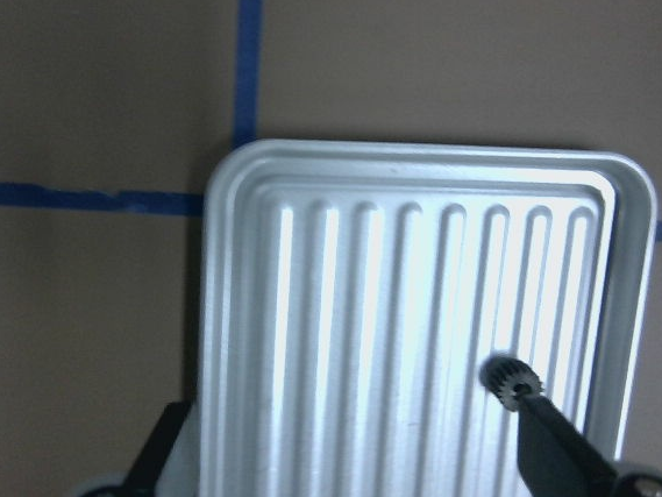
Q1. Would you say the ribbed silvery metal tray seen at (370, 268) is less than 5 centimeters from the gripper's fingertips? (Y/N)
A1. N

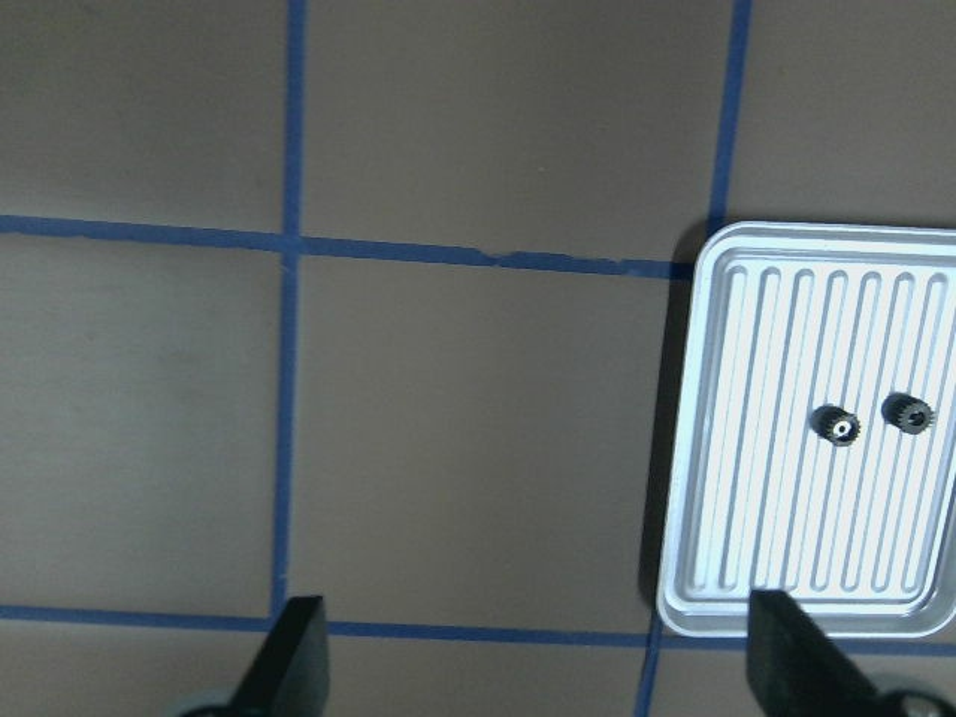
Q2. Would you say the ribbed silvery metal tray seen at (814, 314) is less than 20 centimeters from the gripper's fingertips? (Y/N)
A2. N

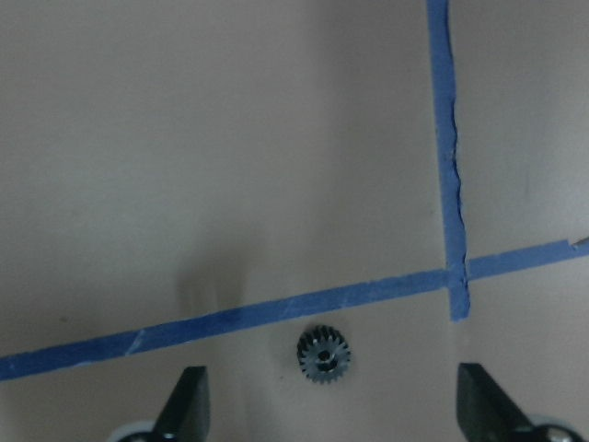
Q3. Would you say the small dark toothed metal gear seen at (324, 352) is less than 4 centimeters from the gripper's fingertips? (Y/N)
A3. Y

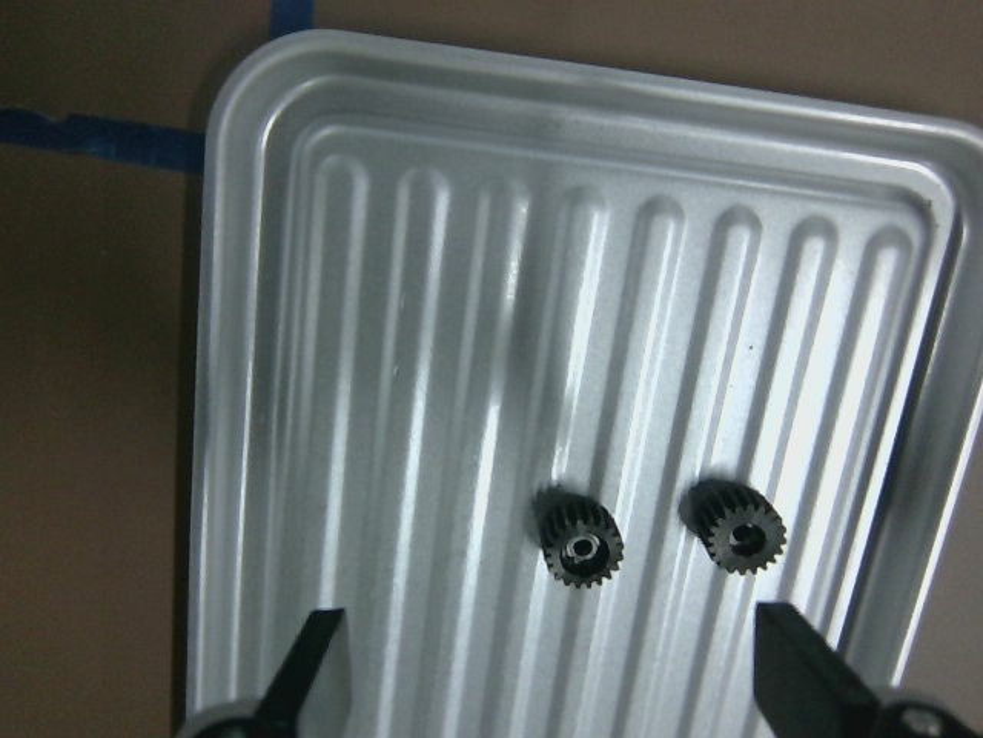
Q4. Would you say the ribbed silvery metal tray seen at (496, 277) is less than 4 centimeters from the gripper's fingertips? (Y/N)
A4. N

